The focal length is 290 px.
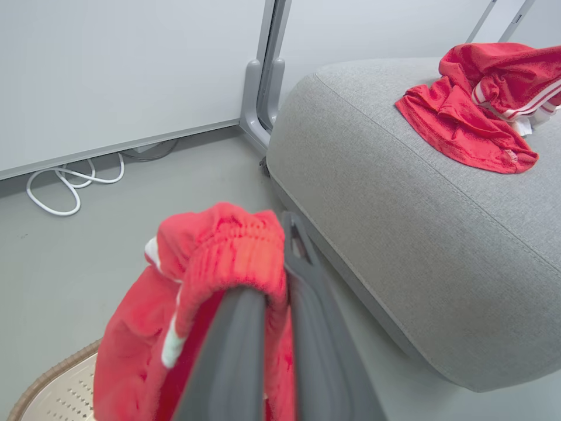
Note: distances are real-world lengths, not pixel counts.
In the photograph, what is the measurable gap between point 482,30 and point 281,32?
1.039m

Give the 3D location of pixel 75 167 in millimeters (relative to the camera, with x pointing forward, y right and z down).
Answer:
(652, -474, -99)

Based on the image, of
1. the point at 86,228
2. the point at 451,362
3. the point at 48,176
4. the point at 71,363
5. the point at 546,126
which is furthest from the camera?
the point at 48,176

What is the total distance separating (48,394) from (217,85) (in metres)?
0.631

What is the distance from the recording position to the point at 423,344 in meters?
0.403

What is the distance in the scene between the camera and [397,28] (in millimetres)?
894

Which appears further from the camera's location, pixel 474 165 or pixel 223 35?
pixel 223 35

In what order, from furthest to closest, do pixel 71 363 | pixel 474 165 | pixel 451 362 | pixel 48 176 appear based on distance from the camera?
pixel 48 176 > pixel 451 362 > pixel 474 165 > pixel 71 363

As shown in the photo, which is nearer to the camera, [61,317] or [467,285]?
[467,285]

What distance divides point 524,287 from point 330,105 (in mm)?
342

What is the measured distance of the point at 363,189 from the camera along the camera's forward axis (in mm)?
414

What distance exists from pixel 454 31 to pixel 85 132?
1336 mm

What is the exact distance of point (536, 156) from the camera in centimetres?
33.1

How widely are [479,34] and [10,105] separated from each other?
159.9cm

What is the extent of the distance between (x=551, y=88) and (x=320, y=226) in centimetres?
37.3

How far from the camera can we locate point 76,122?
1.787 ft

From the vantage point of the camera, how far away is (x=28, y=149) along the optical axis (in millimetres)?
525

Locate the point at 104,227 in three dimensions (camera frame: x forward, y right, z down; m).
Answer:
(0.581, -0.356, 0.034)

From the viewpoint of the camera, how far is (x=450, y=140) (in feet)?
1.132

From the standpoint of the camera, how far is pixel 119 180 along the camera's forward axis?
664 mm

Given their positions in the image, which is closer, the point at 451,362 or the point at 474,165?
the point at 474,165

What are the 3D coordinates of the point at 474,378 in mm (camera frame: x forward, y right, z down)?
(366, 254, 221)

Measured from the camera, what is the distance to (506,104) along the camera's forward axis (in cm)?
36.4
